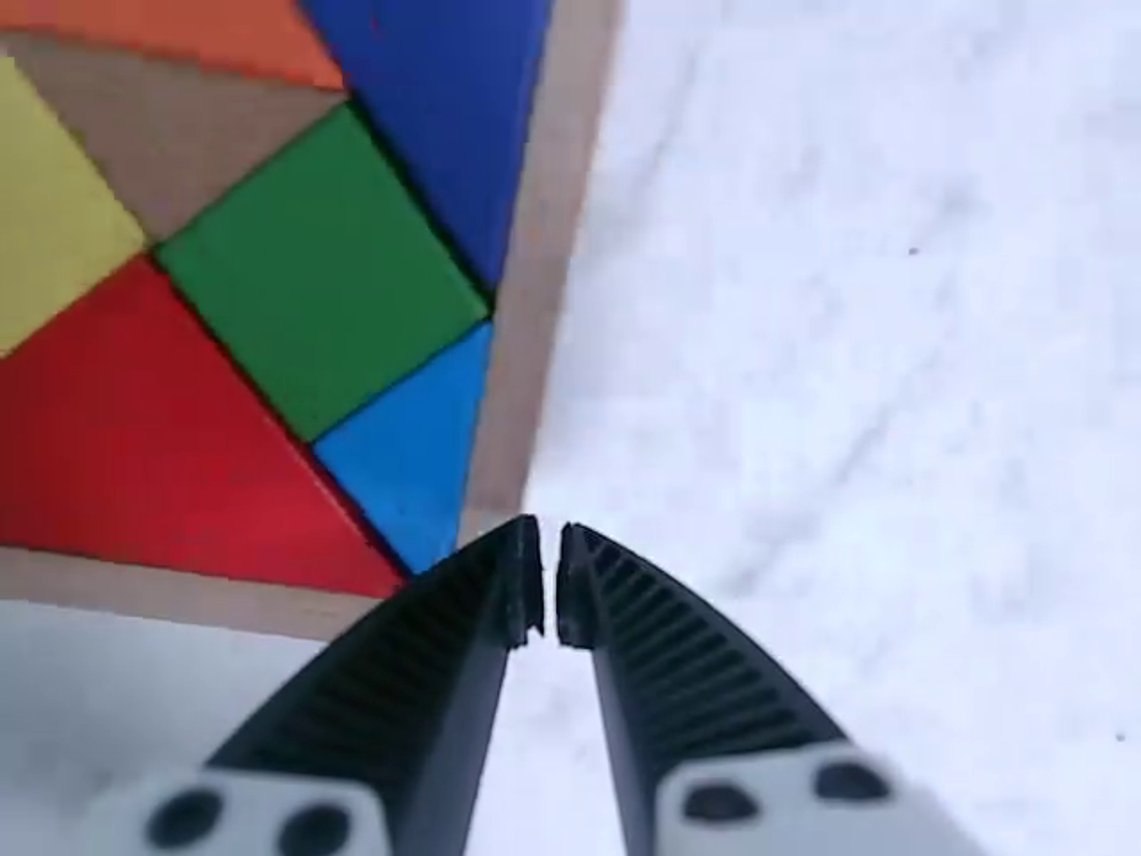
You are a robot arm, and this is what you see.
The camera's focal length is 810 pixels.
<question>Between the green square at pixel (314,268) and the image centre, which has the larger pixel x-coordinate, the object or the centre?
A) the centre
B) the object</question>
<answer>A</answer>
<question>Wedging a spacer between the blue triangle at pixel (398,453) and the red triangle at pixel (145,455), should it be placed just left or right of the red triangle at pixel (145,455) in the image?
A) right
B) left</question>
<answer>A</answer>
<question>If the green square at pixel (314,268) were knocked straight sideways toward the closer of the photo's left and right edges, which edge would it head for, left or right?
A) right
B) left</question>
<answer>B</answer>
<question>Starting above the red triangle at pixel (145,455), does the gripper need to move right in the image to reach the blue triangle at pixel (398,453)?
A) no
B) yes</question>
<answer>B</answer>
